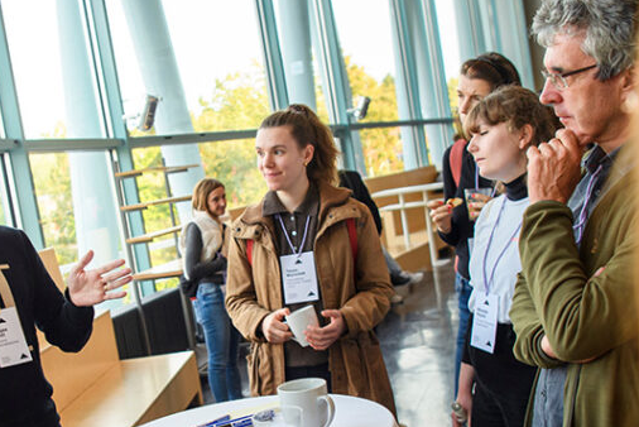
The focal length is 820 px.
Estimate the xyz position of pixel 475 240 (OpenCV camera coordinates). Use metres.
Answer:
(0.45, 0.08, 2.47)

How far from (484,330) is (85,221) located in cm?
430

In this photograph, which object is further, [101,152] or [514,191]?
[101,152]

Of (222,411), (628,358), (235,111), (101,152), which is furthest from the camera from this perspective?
(235,111)

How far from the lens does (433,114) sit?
13848 mm

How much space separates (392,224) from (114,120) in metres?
5.66

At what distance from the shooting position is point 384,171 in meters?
11.8

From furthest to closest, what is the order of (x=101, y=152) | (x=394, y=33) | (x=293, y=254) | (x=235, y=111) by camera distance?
(x=394, y=33) → (x=235, y=111) → (x=101, y=152) → (x=293, y=254)

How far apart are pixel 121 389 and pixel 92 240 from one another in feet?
5.90

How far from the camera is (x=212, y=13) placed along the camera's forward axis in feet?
26.5

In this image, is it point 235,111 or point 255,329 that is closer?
point 255,329

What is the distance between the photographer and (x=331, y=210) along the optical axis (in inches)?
107

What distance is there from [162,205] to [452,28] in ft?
32.0

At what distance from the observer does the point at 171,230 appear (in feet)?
20.1

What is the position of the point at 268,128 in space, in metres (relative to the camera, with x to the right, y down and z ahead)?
(-0.17, -0.28, 2.75)

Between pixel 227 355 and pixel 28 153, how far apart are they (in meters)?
1.90

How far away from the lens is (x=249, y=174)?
8478 mm

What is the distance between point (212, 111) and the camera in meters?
7.86

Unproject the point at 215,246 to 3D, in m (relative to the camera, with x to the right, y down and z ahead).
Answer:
(-0.65, 0.21, 5.04)

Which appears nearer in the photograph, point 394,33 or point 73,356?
point 73,356

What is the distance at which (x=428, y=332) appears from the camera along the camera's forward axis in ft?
23.1

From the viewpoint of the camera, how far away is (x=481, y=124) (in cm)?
238

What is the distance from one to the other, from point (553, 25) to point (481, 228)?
675 millimetres
